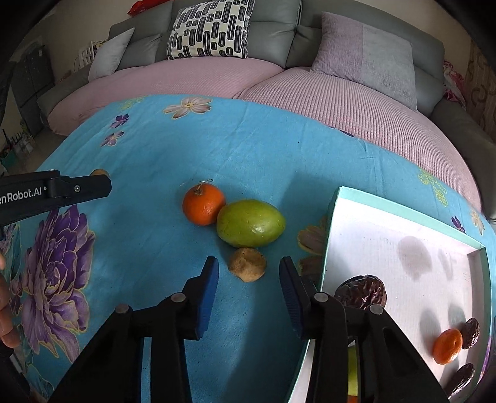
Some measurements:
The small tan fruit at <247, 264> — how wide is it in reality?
I'd say 1.0 inches.
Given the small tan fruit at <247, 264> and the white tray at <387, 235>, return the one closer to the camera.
The small tan fruit sits closer.
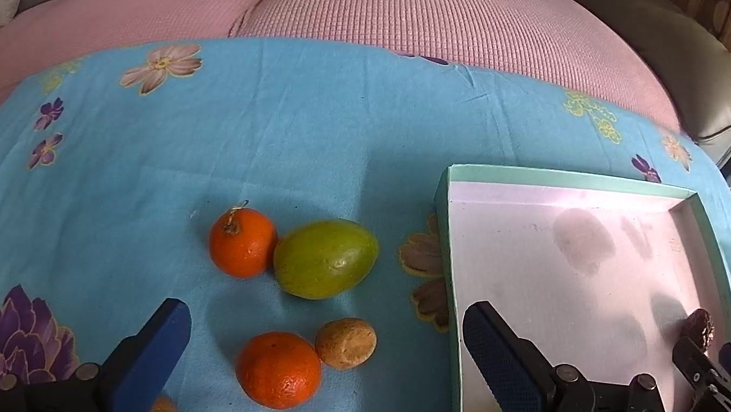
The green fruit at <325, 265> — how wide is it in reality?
I'd say 1.4 inches.
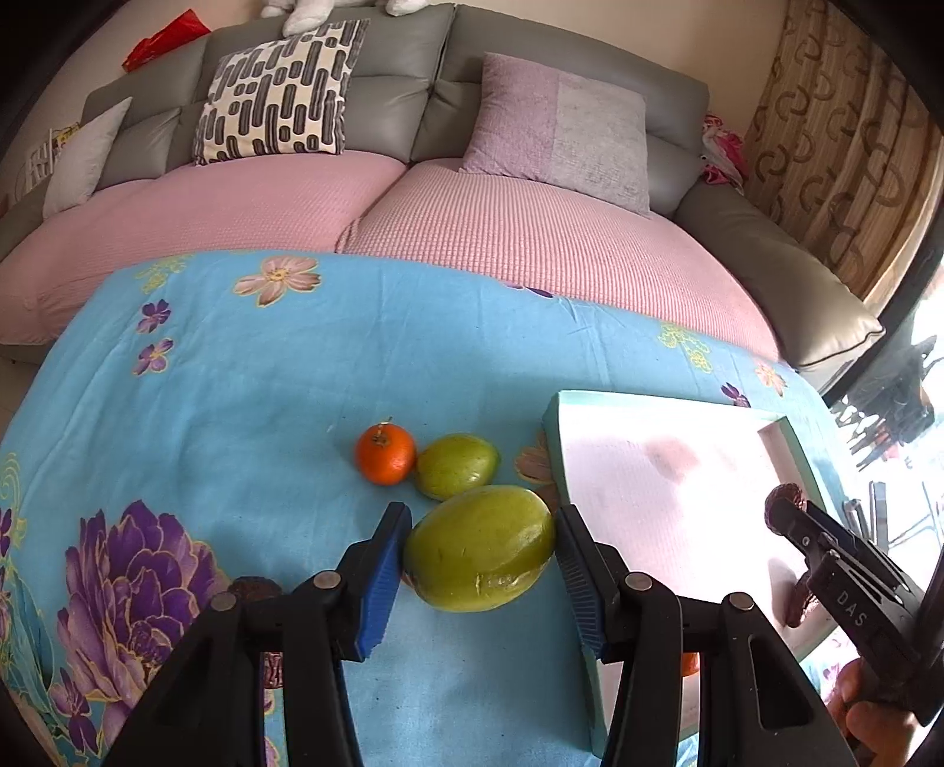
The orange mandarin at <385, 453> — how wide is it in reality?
I'd say 1.4 inches.
